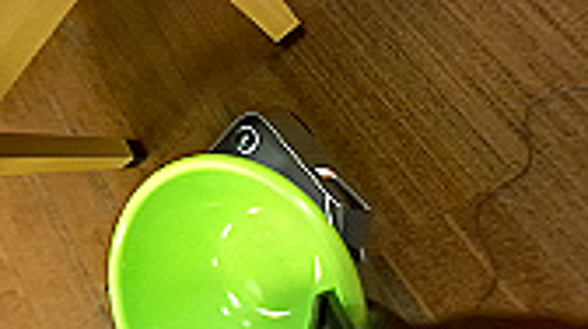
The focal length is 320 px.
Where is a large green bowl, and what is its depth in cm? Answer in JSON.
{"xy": [232, 250], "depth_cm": 18.0}
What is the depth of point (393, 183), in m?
0.785
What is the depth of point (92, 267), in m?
1.265
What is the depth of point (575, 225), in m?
0.664
